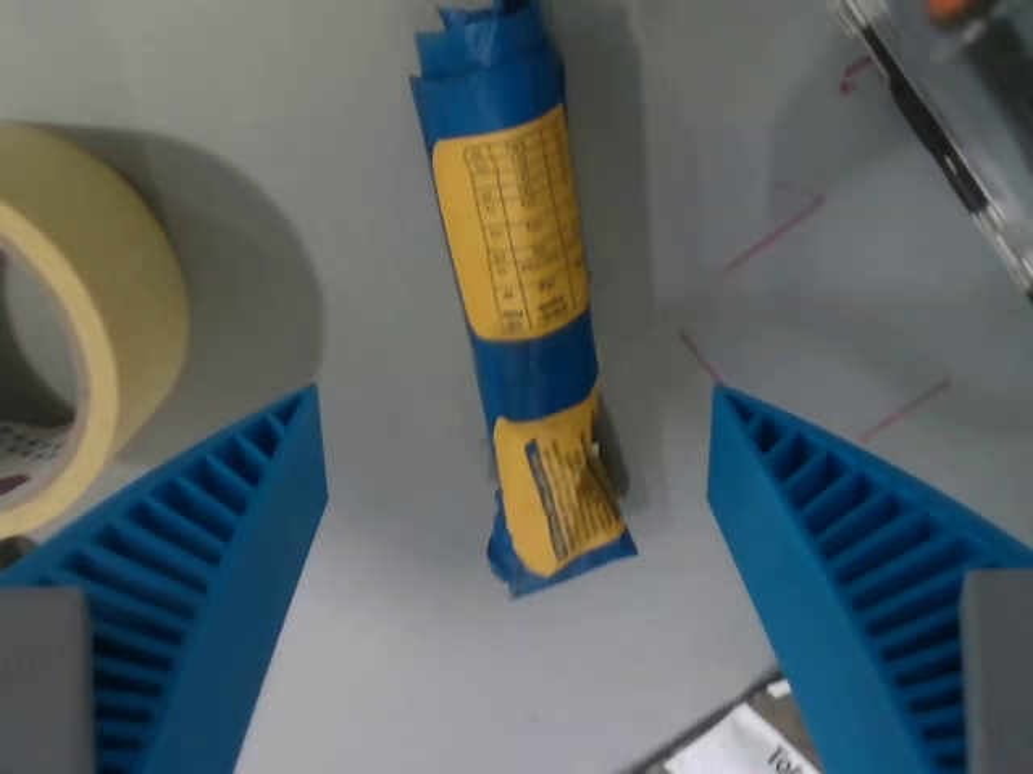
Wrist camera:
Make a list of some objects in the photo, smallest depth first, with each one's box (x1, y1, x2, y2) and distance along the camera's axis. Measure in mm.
1. blue and yellow tube: [412, 0, 636, 595], 211 mm
2. clear plastic case: [833, 0, 1033, 295], 221 mm
3. masking tape roll: [0, 124, 187, 537], 230 mm

